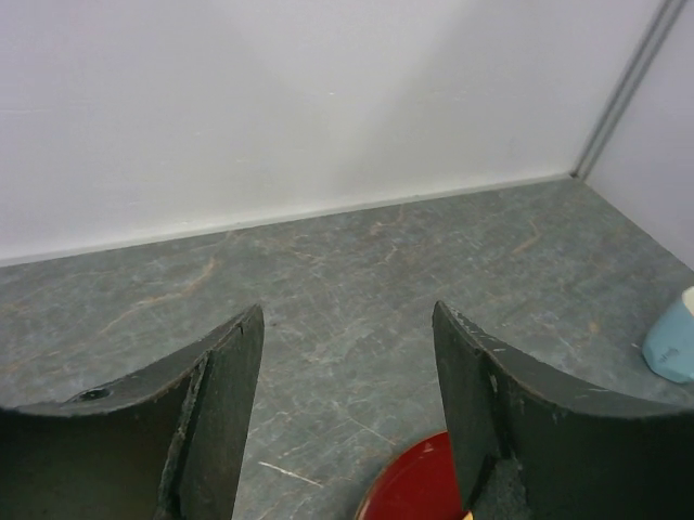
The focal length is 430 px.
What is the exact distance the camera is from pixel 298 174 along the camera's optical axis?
0.694 meters

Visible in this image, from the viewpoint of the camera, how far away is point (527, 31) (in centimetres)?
66.2

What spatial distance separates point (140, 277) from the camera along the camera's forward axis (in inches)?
23.27

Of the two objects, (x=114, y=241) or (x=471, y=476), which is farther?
(x=114, y=241)

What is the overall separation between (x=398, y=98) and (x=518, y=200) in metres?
0.324

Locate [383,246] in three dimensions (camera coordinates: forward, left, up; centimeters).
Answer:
(68.6, -4.8, 2.5)

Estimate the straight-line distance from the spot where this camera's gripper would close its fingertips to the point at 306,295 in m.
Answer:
0.453

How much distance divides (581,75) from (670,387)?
545mm

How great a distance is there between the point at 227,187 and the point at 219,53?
0.200m

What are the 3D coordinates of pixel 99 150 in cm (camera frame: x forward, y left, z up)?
(55.6, 33.6, 14.8)

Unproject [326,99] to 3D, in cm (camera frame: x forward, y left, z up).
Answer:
(62.2, 3.9, 23.9)

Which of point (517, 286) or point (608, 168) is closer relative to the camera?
point (517, 286)

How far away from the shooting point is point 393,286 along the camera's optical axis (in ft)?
2.048

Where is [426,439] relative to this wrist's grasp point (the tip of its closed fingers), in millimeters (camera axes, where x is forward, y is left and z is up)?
(290, -78, -166)

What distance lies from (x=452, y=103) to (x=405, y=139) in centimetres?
9.7

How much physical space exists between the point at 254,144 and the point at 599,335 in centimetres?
56.8

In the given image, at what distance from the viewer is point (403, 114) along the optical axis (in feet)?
2.249

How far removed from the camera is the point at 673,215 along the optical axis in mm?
771

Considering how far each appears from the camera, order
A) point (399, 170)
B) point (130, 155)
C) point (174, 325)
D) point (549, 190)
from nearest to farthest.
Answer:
point (174, 325)
point (130, 155)
point (399, 170)
point (549, 190)

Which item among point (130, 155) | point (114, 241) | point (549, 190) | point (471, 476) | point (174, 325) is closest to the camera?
point (471, 476)

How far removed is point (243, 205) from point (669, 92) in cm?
76.9

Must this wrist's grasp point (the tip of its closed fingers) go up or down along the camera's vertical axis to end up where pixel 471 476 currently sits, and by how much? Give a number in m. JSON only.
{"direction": "down", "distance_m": 0.034}

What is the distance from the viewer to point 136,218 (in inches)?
25.23

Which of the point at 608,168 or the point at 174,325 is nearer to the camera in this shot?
the point at 174,325

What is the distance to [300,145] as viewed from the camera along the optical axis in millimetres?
659

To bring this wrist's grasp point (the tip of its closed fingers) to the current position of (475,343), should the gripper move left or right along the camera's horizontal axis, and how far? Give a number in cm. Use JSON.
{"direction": "right", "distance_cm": 3.2}

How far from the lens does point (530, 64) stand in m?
0.706
